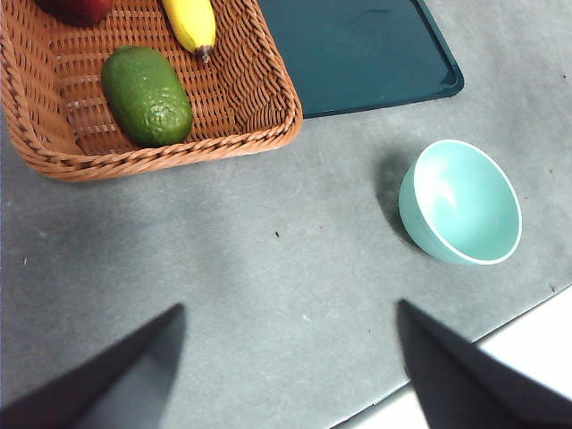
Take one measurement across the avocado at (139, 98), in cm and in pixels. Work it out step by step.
True size ≈ 5.2 cm
Endpoints: (112, 111), (180, 81)
Size in the image = √((180 - 112)² + (111 - 81)²) = 74 px
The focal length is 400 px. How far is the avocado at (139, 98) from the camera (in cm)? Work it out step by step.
Distance = focal length × true size / size in the image = 400 × 5.2 / 74 = 28.1 cm
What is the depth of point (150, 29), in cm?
35.8
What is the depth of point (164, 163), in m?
0.267
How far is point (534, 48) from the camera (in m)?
0.612
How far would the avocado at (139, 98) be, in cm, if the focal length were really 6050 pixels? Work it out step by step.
Distance = focal length × true size / size in the image = 6050 × 5.2 / 74 = 425.1 cm
